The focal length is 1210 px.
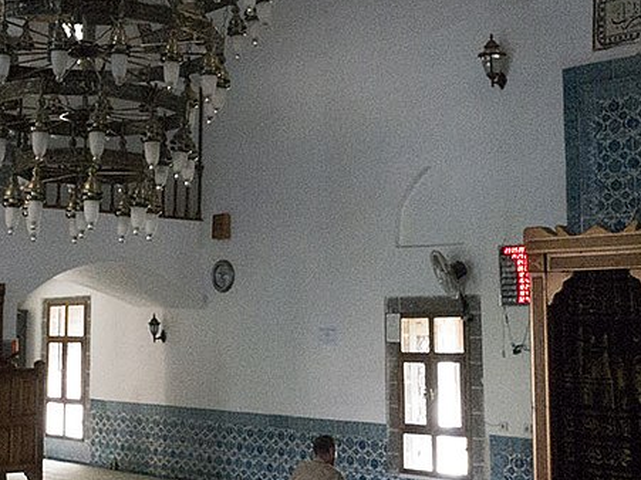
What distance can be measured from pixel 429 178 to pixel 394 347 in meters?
1.19

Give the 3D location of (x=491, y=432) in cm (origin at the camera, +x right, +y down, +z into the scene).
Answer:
(105, 121, 796)

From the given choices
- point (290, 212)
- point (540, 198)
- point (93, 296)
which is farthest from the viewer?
point (93, 296)

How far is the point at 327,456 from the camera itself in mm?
6597

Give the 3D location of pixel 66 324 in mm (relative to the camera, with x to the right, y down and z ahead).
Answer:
(-2474, 830, 11627)

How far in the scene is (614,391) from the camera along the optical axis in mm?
4560

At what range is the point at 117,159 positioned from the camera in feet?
19.5

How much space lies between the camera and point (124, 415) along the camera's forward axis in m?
10.7

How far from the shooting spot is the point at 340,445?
29.1ft

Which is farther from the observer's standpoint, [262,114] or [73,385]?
[73,385]

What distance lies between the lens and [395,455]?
8485 mm

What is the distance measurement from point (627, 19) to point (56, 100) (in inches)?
140

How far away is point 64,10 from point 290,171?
445 centimetres

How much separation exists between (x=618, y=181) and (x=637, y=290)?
288 centimetres

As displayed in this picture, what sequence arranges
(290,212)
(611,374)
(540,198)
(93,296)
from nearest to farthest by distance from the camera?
1. (611,374)
2. (540,198)
3. (290,212)
4. (93,296)

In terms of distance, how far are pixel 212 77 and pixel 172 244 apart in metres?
4.54

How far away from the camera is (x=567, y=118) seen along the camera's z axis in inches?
299

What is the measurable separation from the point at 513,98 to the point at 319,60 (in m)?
1.87

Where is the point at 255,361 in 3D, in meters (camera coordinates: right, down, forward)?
(-0.52, 0.95, 9.54)

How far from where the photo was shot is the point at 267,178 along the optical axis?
378 inches

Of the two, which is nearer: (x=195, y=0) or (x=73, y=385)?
(x=195, y=0)

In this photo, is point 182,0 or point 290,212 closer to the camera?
point 182,0

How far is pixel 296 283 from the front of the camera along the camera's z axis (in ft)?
30.5
